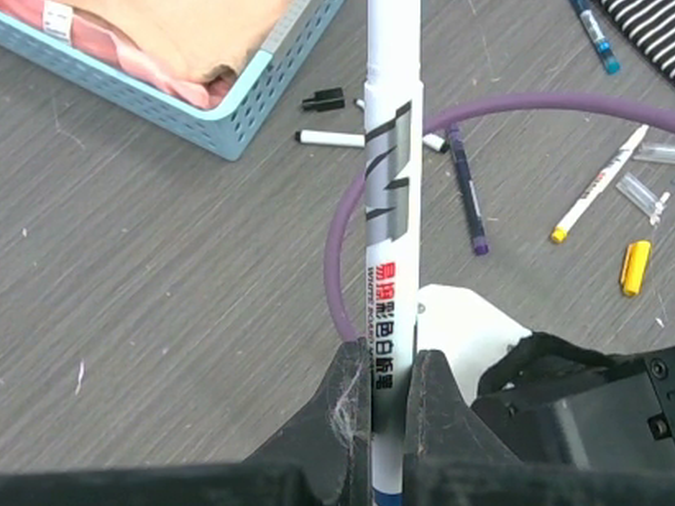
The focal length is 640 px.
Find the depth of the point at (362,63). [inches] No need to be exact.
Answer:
About 21 inches from the camera.
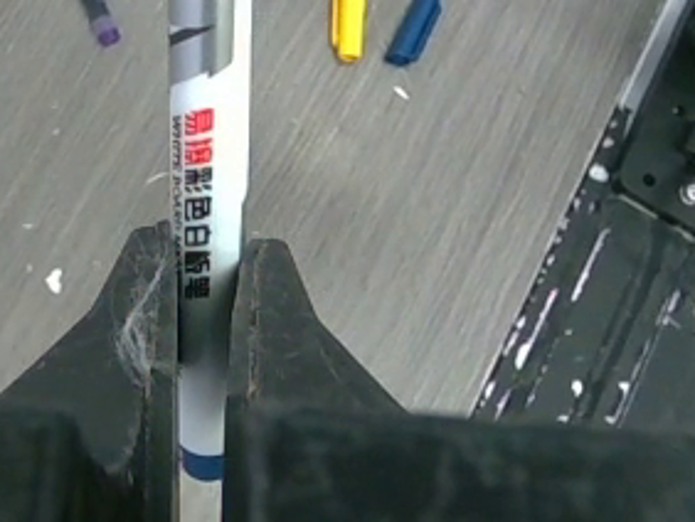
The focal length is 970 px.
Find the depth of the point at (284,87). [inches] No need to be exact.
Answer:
About 18 inches from the camera.
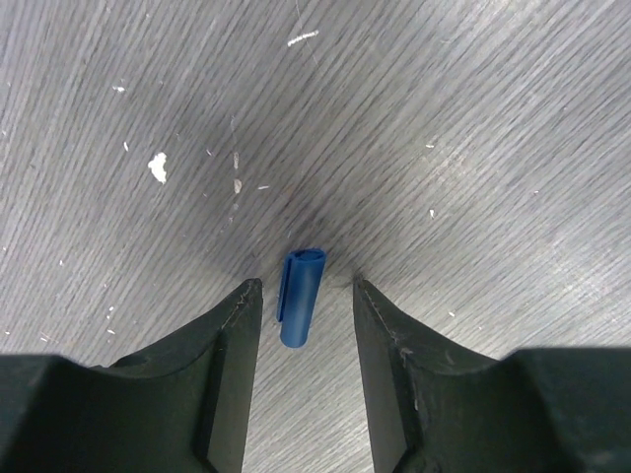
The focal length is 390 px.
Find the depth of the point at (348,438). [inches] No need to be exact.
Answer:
About 7 inches from the camera.
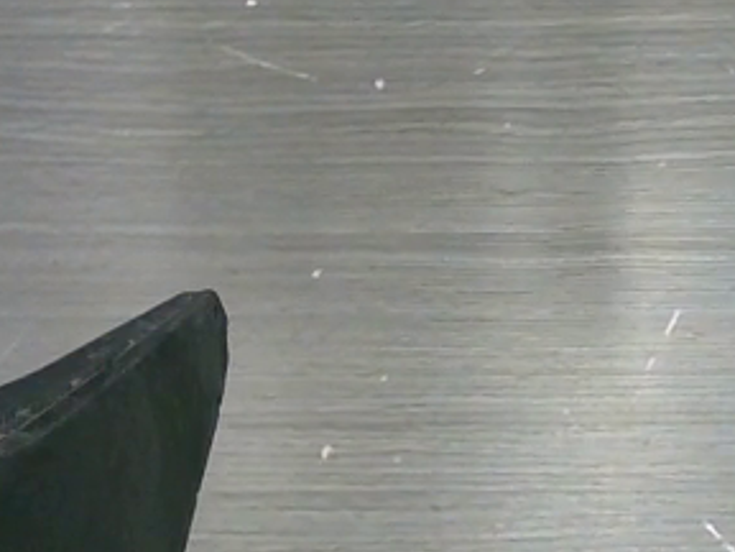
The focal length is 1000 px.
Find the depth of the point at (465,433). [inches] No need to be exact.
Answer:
About 15 inches from the camera.
